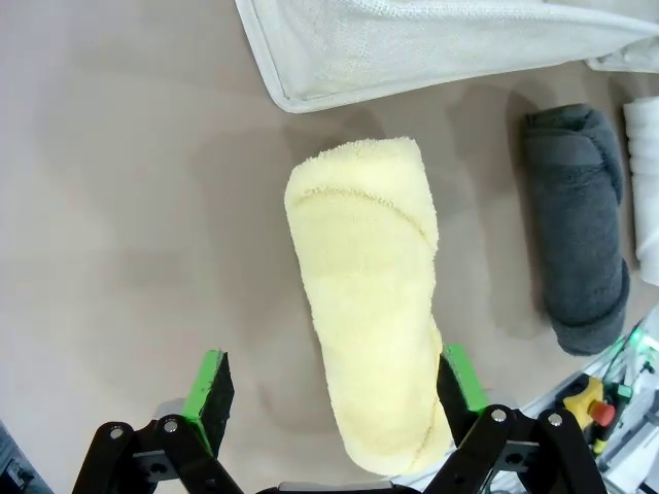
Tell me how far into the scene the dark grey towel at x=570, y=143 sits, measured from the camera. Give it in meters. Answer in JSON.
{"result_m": 0.210}
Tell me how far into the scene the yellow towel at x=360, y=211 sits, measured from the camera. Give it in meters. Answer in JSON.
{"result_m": 0.174}
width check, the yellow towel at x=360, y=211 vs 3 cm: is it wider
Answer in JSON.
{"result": true}
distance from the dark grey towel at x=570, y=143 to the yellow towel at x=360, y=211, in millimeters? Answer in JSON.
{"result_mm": 164}
